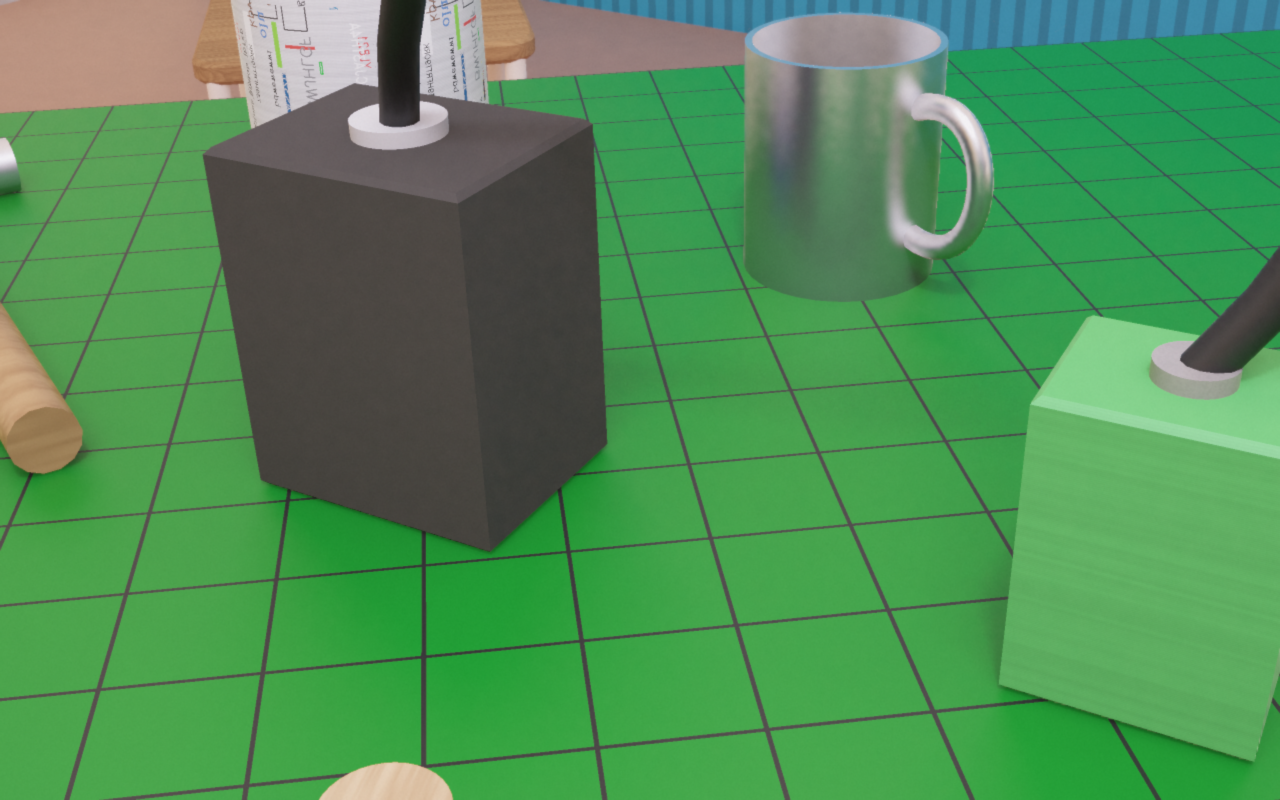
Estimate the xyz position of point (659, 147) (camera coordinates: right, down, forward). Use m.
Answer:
(0.010, -0.131, 0.785)

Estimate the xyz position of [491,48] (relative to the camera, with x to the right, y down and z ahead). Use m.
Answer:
(-0.191, -0.452, 1.942)

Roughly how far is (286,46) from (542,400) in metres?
0.155

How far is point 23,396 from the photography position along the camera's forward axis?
51.3 cm

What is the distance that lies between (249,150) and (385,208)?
0.175ft

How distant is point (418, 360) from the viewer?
444 mm

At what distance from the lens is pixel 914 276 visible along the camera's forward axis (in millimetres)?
625

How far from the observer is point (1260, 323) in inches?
13.80

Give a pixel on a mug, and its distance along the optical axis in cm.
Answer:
[852, 156], 58.7 cm

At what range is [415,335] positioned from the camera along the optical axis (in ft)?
1.444

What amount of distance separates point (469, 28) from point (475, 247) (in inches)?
5.69

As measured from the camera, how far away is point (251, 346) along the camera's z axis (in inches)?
18.82

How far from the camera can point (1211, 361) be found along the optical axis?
1.175ft

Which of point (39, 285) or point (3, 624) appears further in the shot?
point (39, 285)

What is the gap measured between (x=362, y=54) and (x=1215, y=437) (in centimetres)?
30.7

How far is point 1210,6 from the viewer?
2954 millimetres

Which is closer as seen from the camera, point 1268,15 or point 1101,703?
point 1101,703

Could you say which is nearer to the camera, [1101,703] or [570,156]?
[1101,703]
